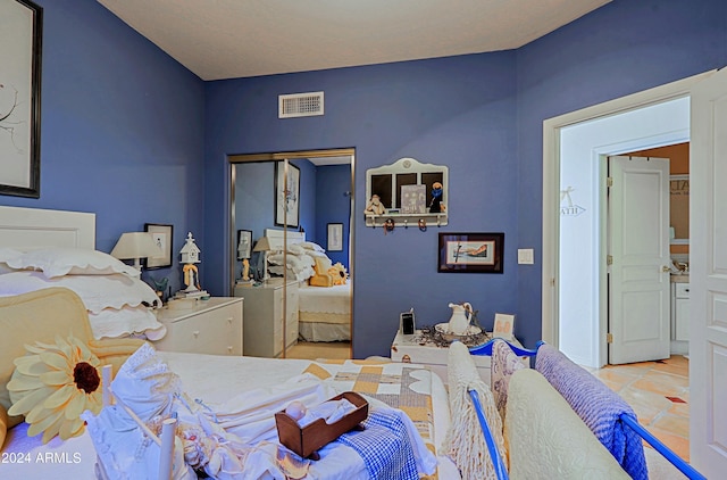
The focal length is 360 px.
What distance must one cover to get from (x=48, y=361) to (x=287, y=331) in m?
2.35

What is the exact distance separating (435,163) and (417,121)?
40 cm

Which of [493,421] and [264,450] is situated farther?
[493,421]

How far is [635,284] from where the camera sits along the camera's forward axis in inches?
142

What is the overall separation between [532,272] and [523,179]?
749 millimetres

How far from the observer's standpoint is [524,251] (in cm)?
285

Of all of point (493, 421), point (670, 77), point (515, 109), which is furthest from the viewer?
point (515, 109)

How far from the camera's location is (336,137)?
3.20 metres

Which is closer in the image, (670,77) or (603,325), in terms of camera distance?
(670,77)

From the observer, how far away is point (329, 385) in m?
1.48

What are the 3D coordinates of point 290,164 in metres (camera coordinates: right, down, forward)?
(-0.69, -0.71, 3.37)

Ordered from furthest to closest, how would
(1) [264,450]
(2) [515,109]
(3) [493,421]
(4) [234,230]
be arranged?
(4) [234,230], (2) [515,109], (3) [493,421], (1) [264,450]

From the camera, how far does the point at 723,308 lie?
1.75m

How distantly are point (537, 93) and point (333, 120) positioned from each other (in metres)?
1.68

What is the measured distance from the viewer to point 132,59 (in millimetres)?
2578

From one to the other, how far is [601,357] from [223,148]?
420 centimetres

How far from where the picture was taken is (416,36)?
8.84ft

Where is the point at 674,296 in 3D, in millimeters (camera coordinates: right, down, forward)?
(3293, 596, 3781)

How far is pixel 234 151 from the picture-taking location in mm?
3410

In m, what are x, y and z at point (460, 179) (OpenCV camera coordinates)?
(0.82, -0.51, 3.02)

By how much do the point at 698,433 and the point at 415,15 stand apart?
2934mm

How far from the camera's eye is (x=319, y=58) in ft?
9.85

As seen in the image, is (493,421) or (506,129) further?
(506,129)
